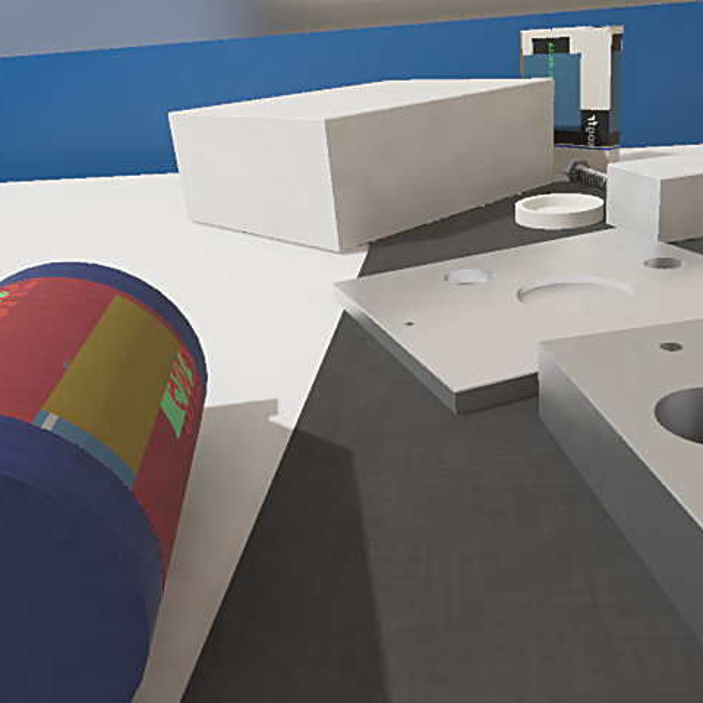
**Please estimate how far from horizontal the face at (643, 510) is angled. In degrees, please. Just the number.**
90

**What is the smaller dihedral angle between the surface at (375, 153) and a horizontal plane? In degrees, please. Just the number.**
90

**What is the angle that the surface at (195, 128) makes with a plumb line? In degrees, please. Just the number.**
0

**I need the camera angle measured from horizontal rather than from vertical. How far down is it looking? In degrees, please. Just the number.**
23

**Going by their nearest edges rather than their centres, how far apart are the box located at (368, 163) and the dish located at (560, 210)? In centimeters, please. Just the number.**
3.7

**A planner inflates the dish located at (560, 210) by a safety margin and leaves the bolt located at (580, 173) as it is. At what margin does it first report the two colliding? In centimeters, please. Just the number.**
3.9

